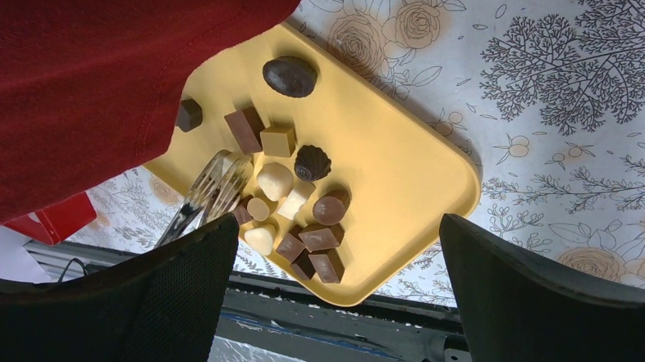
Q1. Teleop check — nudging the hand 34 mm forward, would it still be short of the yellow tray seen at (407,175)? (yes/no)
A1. Yes

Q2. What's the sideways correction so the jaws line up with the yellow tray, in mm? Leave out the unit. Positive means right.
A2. 48

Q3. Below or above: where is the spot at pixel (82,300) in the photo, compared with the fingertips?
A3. Below

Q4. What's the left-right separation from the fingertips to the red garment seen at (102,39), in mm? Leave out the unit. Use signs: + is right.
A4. -65

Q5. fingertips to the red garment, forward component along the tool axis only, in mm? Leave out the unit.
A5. 9

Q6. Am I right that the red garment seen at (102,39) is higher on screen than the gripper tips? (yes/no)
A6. Yes

